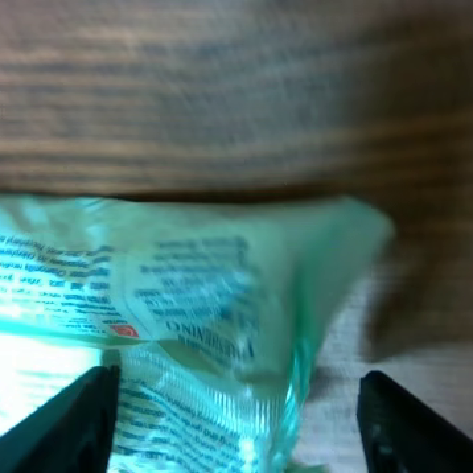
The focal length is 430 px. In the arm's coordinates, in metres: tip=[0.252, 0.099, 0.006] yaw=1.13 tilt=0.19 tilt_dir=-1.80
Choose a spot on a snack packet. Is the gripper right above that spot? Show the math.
Snack packet: pixel (23, 282)
Going straight down, the gripper lands at: (239, 390)
Offset right in the image ≈ -0.053 m
Offset up in the image ≈ 0.018 m
Image right, in the arm's axes = (cos(yaw), sin(yaw)) = (cos(1.13), sin(1.13)) = (0.427, 0.904)
Image up, in the arm's axes = (-sin(yaw), cos(yaw)) = (-0.904, 0.427)
Move = offset right × image right + offset up × image up = -0.053 × (0.427, 0.904) + 0.018 × (-0.904, 0.427) = (-0.039, -0.040) m
New position = tip + move = (0.252, 0.099) + (-0.039, -0.040) = (0.213, 0.059) m
Distance to move = √((-0.039)² + (-0.040)²) = 0.056 m
Lined up (within 0.02 m)? 0.056 ≥ 0.02, so no
